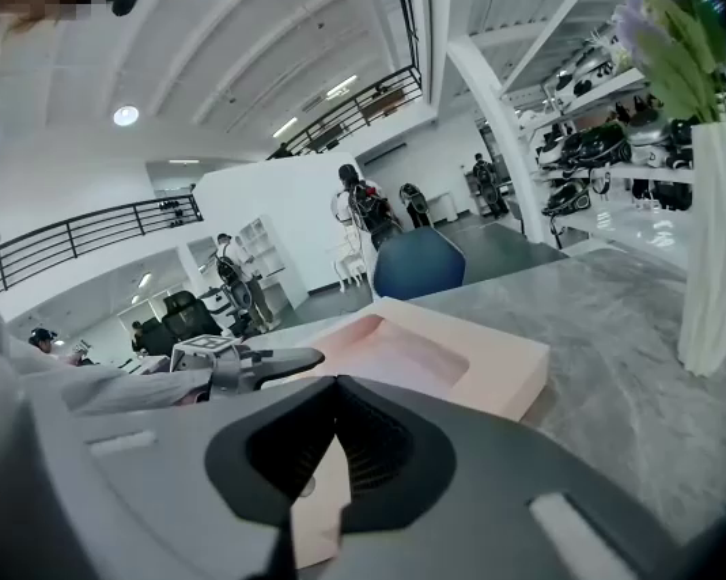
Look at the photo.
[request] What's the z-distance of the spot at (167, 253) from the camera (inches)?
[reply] 134.8
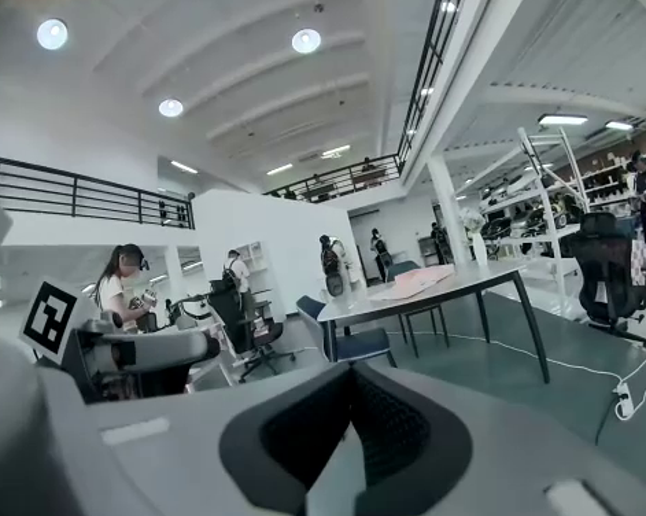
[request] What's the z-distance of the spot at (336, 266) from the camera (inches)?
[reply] 140.4
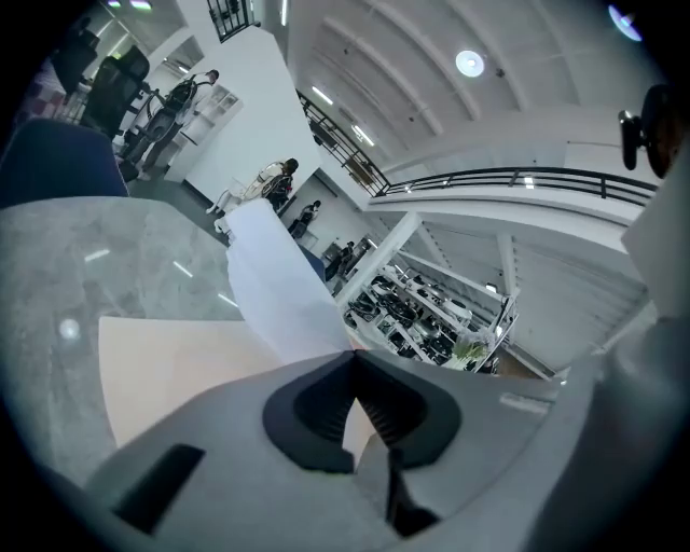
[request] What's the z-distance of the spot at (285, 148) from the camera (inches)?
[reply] 99.5
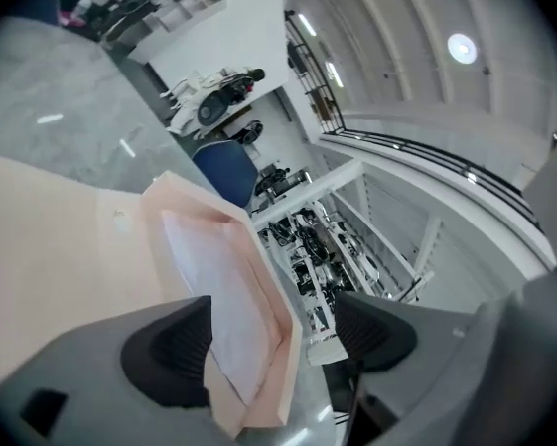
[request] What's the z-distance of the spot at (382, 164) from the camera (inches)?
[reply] 80.6
